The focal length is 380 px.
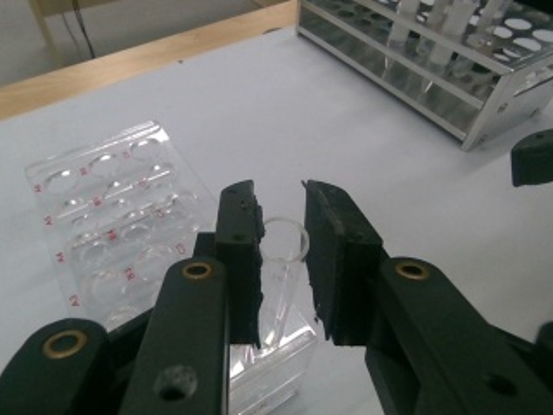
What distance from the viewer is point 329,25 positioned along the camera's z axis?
400mm

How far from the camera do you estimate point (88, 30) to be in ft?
6.14

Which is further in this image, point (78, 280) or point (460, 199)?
point (460, 199)

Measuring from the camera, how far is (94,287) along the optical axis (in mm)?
150

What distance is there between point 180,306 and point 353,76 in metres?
0.37

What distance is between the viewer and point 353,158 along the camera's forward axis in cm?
31.1

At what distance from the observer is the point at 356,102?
361 mm

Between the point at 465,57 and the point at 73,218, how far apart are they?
29.9 cm

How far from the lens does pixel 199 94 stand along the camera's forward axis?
1.187ft

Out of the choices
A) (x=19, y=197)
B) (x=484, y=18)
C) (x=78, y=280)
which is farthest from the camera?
(x=484, y=18)

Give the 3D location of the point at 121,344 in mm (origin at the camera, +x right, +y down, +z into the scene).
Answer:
(-29, 26, 67)

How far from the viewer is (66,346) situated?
5.8cm

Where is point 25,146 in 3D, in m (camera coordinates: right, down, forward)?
(-0.217, -0.053, 0.303)

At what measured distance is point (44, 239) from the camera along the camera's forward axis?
0.802 ft

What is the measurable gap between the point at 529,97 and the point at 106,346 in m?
0.36

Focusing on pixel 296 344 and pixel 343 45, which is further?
pixel 343 45

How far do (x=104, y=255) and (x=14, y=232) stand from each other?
0.14m
